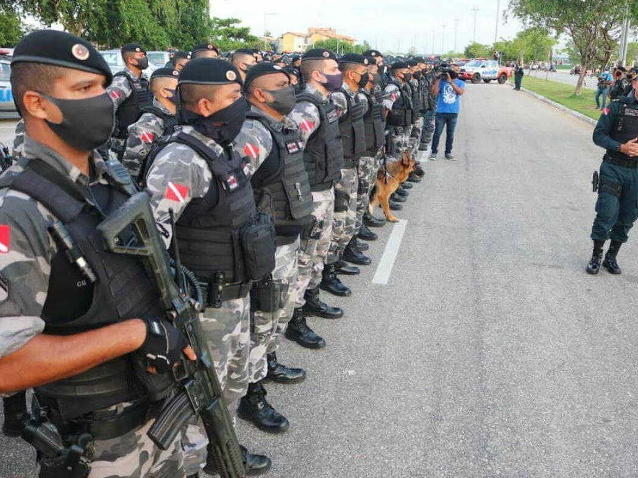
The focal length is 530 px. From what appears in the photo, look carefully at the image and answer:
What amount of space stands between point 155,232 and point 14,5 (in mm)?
24785

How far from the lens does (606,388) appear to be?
3309mm

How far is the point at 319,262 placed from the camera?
415cm

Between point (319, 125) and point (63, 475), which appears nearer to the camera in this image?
point (63, 475)

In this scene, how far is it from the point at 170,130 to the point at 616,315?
370 cm

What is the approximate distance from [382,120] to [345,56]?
31.0 inches

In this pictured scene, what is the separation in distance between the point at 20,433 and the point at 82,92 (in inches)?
89.2

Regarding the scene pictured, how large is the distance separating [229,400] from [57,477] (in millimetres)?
1023

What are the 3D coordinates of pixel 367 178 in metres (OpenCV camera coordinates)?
(0.52, -0.65, 5.64)

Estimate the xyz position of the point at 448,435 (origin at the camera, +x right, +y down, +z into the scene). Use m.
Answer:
(0.71, 1.07, 2.90)

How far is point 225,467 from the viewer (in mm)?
1947

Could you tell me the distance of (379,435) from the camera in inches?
114

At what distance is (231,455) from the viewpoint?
1943mm

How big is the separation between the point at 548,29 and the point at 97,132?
97.9ft

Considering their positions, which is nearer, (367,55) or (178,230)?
(178,230)

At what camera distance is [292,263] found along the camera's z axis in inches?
127

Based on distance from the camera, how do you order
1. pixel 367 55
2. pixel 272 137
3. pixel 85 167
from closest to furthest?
1. pixel 85 167
2. pixel 272 137
3. pixel 367 55

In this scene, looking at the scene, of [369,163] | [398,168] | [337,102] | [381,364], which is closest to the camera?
[381,364]

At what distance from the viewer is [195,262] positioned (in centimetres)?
234

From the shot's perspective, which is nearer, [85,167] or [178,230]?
[85,167]

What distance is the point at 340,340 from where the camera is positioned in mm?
3937

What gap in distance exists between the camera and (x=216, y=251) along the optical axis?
2.33 m

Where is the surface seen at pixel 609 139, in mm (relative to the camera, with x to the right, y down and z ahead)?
(2716, -936, 4942)
